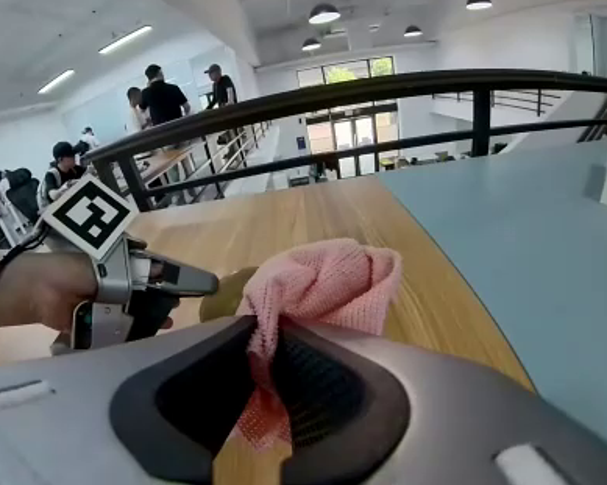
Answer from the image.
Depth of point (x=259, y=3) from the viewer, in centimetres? It's roughly 376.2 centimetres from the lens.
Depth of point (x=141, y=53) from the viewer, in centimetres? It's roughly 348.2 centimetres from the lens.
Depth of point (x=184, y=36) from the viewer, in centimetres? It's roughly 345.3 centimetres from the lens.
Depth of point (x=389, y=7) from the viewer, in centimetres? It's roughly 451.4 centimetres from the lens.
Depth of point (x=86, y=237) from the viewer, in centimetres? It's roughly 15.4 centimetres from the lens.
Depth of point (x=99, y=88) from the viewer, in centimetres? It's roughly 377.8 centimetres from the lens.
